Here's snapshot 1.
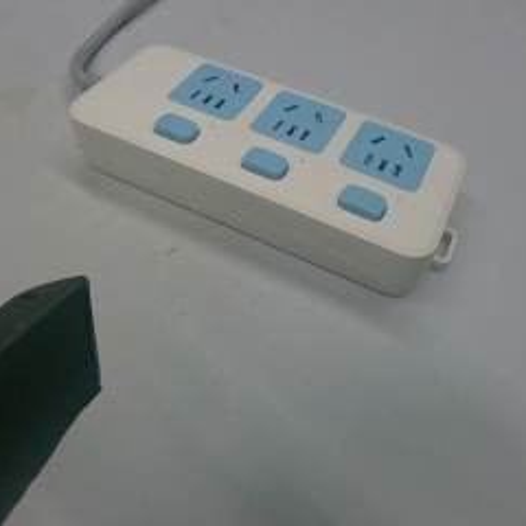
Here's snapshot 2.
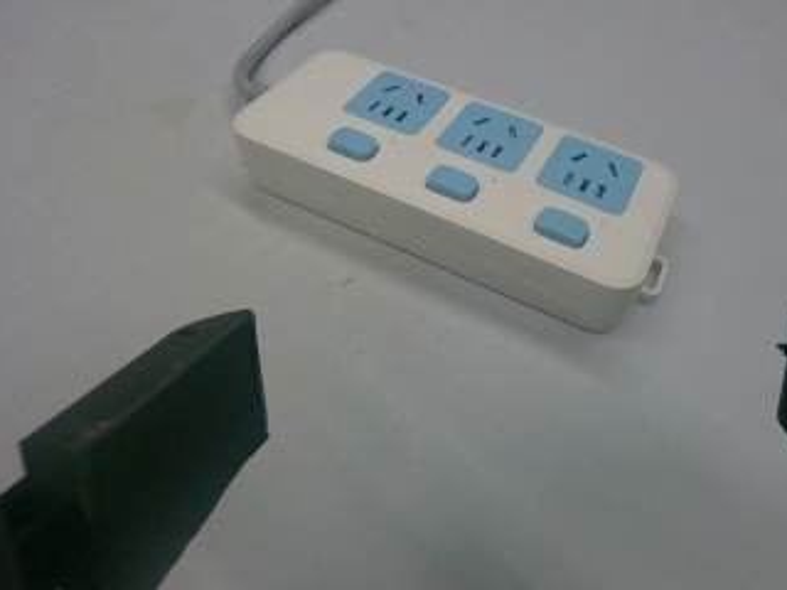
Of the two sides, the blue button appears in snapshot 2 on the right.
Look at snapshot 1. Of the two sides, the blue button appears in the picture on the right.
